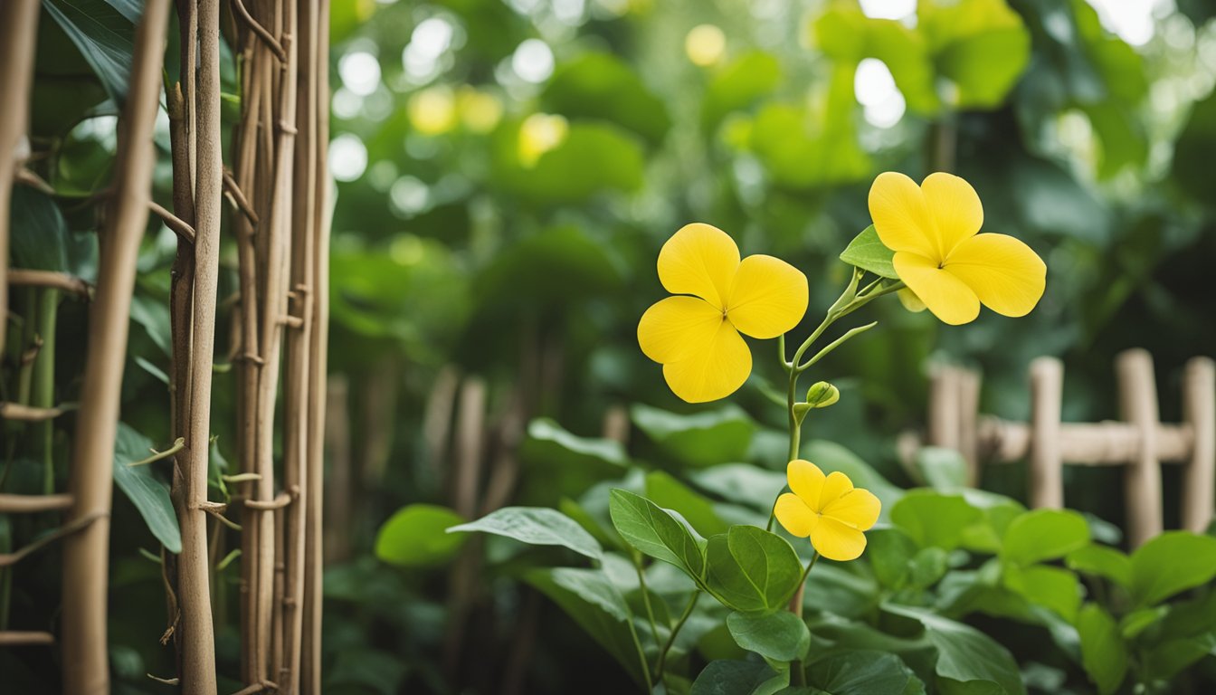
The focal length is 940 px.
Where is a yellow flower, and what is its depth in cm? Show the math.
Location: (953, 249)
Opposite edges: (873, 185), (1029, 311)
Size in pixels = sqrt((1029 - 873)^2 + (311 - 185)^2) = 201 px
Real size ≈ 5.9 cm
Depth = focal length * real size / size in pixels = 940 * 5.9 / 201 = 27.6 cm
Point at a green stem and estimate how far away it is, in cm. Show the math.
Location: (45, 380)
Opposite edges: (45, 288), (45, 492)
Size in pixels = 492 - 288 = 204 px
Real size ≈ 7.6 cm
Depth = focal length * real size / size in pixels = 940 * 7.6 / 204 = 35.0 cm
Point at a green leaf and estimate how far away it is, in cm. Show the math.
Location: (536, 528)
Opposite edges: (449, 528), (598, 543)
Size in pixels = sqrt((598 - 449)^2 + (543 - 528)^2) = 150 px
Real size ≈ 5.3 cm
Depth = focal length * real size / size in pixels = 940 * 5.3 / 150 = 33.2 cm
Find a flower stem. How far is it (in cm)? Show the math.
Location: (674, 635)
Opposite edges: (654, 678), (698, 589)
Size in pixels = sqrt((698 - 654)^2 + (678 - 589)^2) = 99 px
Real size ≈ 3.6 cm
Depth = focal length * real size / size in pixels = 940 * 3.6 / 99 = 34.2 cm
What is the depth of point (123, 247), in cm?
23.1
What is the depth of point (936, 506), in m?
0.411
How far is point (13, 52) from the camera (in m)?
0.212
